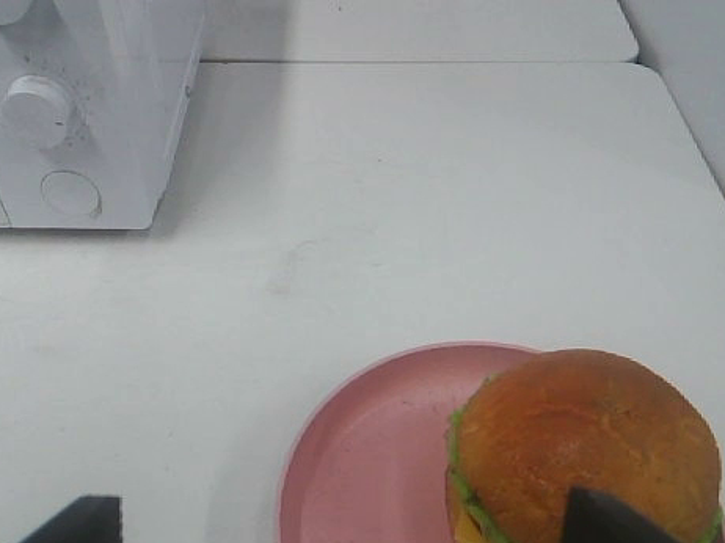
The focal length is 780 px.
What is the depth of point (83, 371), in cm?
46.0
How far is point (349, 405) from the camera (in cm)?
41.1
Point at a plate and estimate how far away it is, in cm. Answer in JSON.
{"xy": [372, 535], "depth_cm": 37.9}
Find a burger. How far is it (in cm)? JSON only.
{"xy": [584, 462], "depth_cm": 29.8}
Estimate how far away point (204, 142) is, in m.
0.61
